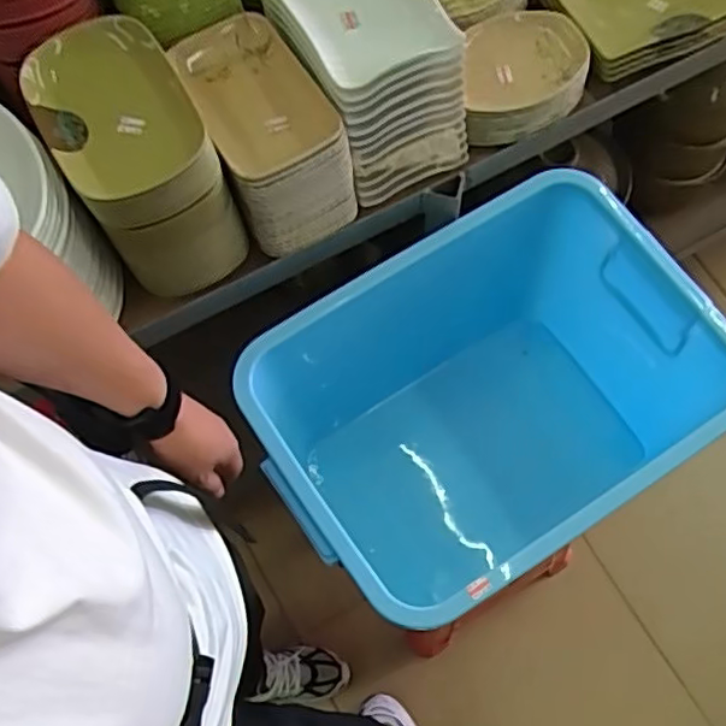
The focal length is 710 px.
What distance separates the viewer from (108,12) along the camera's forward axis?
0.79 meters

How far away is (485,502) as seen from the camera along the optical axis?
103.1 cm

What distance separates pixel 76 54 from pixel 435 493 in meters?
0.67

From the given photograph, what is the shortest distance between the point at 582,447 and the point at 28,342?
740mm

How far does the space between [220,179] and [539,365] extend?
506 mm

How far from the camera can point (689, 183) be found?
1430 millimetres

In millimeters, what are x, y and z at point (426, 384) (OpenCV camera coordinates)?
(98, 40, 1065)

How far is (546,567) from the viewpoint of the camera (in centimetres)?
131.9

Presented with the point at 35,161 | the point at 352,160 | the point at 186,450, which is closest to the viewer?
the point at 186,450

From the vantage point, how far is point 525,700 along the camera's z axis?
4.103ft

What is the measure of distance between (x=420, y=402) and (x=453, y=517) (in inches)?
7.03

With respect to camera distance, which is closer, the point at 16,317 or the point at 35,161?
the point at 16,317

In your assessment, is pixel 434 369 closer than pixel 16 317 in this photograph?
No

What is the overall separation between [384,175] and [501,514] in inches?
19.44

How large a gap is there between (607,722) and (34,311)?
1203mm

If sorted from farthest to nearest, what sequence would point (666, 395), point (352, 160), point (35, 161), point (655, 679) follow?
point (655, 679) > point (666, 395) > point (352, 160) > point (35, 161)

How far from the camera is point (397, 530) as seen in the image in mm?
1053

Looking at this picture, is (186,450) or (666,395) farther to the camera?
(666,395)

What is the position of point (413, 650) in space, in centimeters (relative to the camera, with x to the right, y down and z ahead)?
(9.9, 55.9, 129.3)

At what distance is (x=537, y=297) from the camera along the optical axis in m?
0.99

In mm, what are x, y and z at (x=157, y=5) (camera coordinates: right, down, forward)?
(-192, -330, 791)

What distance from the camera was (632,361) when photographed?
0.93 metres

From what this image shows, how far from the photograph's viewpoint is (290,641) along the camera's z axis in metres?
1.31
